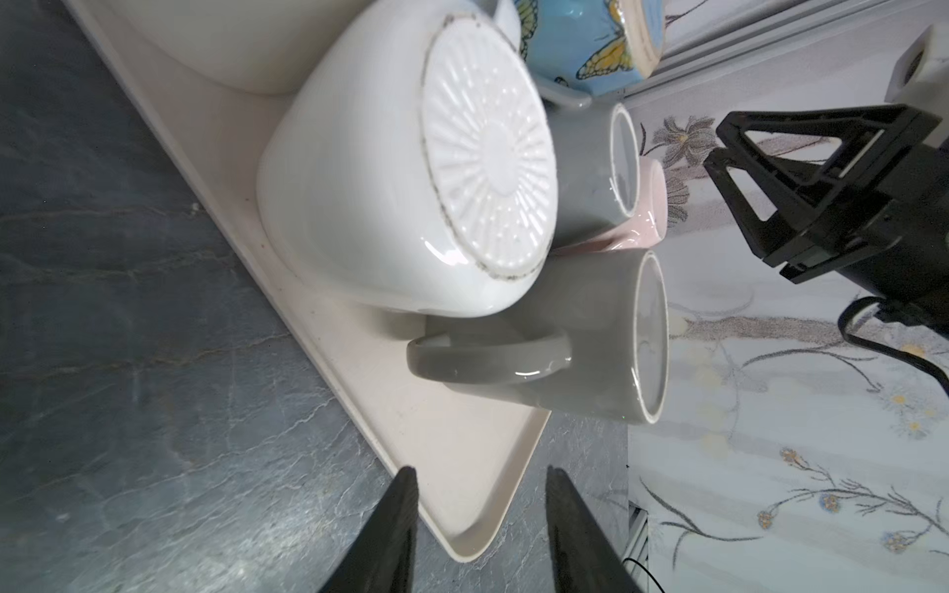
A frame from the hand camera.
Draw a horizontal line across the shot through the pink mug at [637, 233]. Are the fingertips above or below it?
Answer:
In the shot, the fingertips are below the pink mug at [637, 233].
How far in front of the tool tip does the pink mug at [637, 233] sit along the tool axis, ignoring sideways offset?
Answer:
13.7 cm.
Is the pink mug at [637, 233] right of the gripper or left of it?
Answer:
I'm going with right.
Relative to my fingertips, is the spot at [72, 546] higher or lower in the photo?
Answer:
In the photo, the spot at [72, 546] appears lower than the fingertips.
